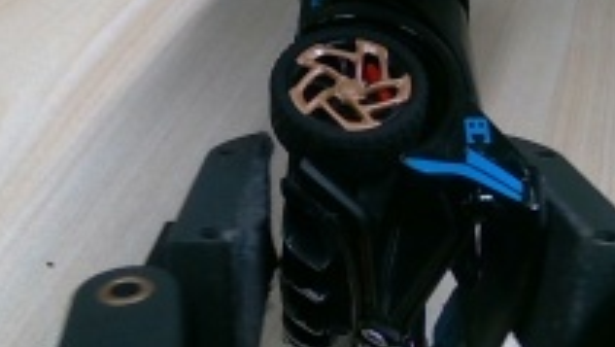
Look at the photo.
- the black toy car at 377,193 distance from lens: 8.5 centimeters
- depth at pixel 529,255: 8.0 centimeters
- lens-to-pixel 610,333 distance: 7.1 centimeters
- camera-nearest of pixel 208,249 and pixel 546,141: pixel 208,249
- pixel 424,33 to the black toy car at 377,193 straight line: 2.4 centimeters
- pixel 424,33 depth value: 8.9 centimeters
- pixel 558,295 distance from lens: 7.4 centimeters
